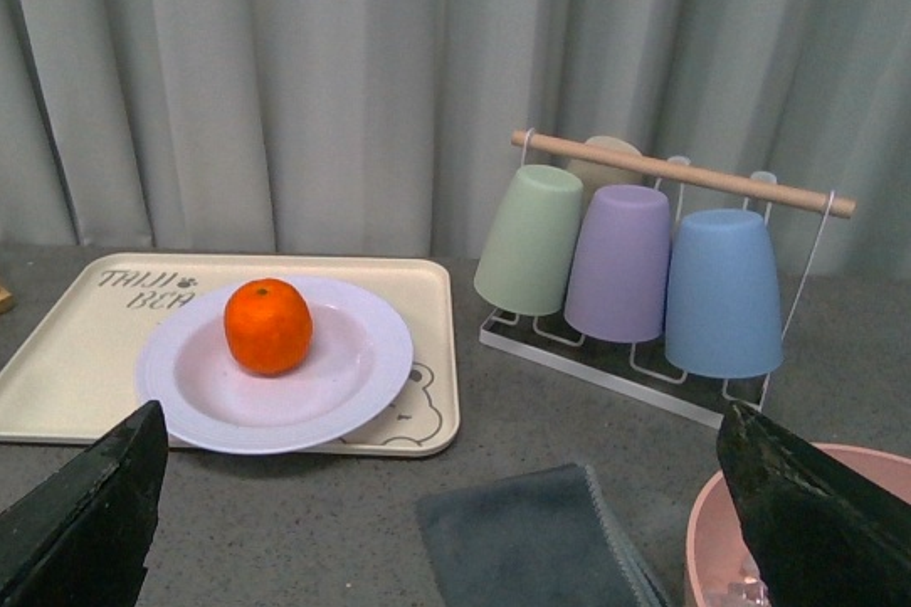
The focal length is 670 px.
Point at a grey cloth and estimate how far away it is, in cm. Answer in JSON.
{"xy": [543, 579], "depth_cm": 38.6}
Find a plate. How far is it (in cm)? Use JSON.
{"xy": [226, 409], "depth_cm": 52.6}
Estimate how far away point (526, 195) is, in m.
0.52
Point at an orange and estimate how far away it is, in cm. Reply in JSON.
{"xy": [266, 313], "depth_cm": 52.6}
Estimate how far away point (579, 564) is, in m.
0.39
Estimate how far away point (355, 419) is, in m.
0.47
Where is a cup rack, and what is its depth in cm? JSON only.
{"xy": [636, 372], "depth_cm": 55.0}
